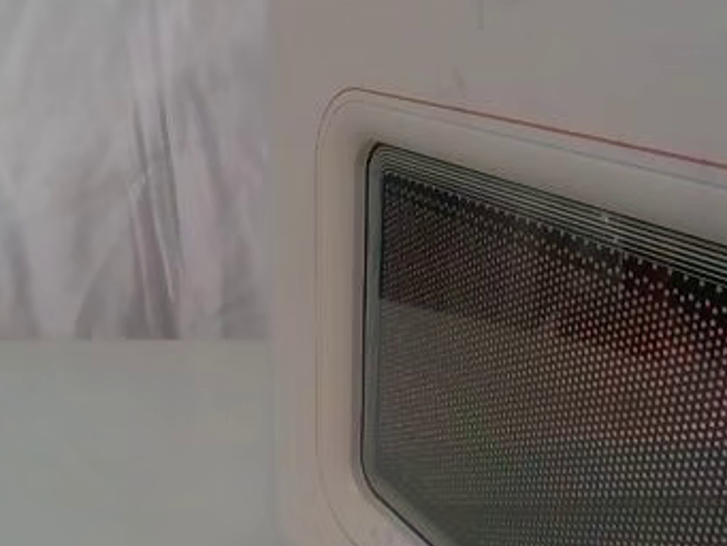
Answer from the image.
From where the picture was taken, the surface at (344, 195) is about 274 mm away.
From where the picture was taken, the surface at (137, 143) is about 652 mm away.
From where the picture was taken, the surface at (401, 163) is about 247 mm away.
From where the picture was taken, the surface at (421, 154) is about 236 mm away.
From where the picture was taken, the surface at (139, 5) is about 627 mm away.
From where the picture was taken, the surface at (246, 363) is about 587 mm away.
